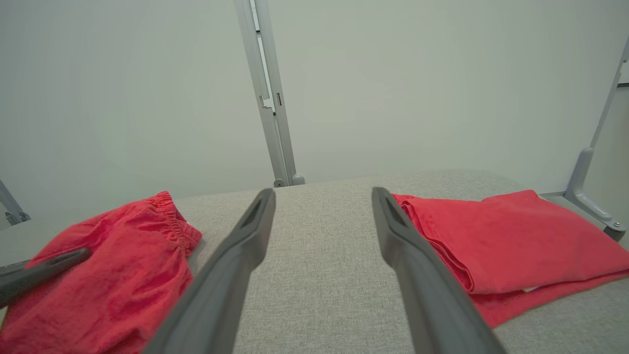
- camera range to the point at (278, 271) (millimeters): 263
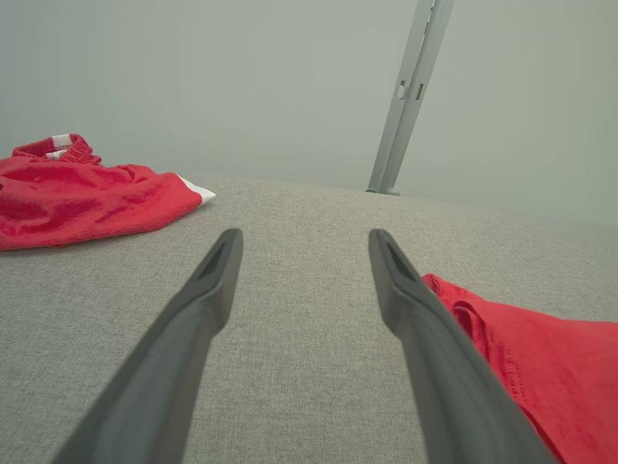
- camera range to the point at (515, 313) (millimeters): 226
